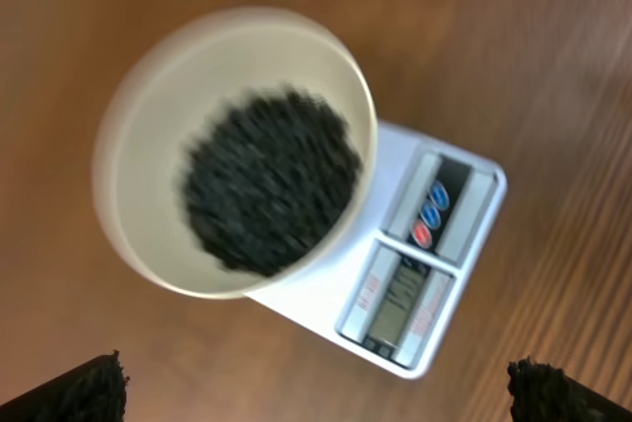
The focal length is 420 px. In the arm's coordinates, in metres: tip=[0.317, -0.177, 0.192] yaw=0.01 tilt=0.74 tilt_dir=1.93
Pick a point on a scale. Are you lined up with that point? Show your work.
Scale: pixel (374, 296)
Going straight down, the gripper lands at: (411, 351)
Gap right in the picture: about -0.023 m
Gap up in the picture: about 0.034 m
Picture right, in the arm's axes = (cos(yaw), sin(yaw)) = (cos(0.01), sin(0.01)) = (1.000, 0.010)
Picture up, in the arm's axes = (-sin(yaw), cos(yaw)) = (-0.010, 1.000)
Move = gap right * picture right + gap up * picture up = -0.023 * (1.000, 0.010) + 0.034 * (-0.010, 1.000) = (-0.023, 0.034) m
Target = tip + move = (0.317, -0.177) + (-0.023, 0.034) = (0.294, -0.143) m
Length of the move = sqrt((-0.023)^2 + 0.034^2) = 0.041 m
Lined up (within 0.02 m)? 0.041 >= 0.02, so no
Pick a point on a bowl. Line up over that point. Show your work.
Bowl: pixel (252, 49)
Going straight down, the gripper lands at: (411, 351)
Gap right in the picture: about -0.085 m
Gap up in the picture: about 0.182 m
Picture right, in the arm's axes = (cos(yaw), sin(yaw)) = (cos(0.01), sin(0.01)) = (1.000, 0.010)
Picture up, in the arm's axes = (-sin(yaw), cos(yaw)) = (-0.010, 1.000)
Move = gap right * picture right + gap up * picture up = -0.085 * (1.000, 0.010) + 0.182 * (-0.010, 1.000) = (-0.087, 0.181) m
Target = tip + move = (0.317, -0.177) + (-0.087, 0.181) = (0.230, 0.004) m
Length of the move = sqrt((-0.087)^2 + 0.181^2) = 0.201 m
Lined up before moving (within 0.02 m)? 0.201 >= 0.02, so no
